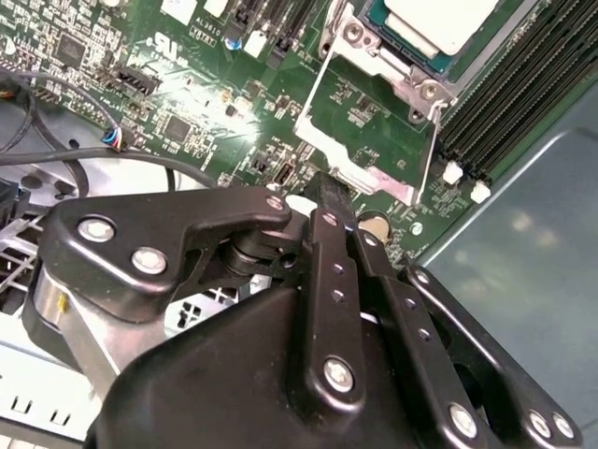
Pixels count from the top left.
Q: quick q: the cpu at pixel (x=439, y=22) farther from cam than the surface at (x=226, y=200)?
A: yes
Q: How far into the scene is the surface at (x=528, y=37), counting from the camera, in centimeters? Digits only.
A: 16.9
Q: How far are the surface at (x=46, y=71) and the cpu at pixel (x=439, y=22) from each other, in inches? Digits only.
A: 7.3
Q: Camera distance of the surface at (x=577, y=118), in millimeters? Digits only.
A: 181
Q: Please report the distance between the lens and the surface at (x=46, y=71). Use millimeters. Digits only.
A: 180
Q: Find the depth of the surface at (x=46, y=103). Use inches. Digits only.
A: 7.8
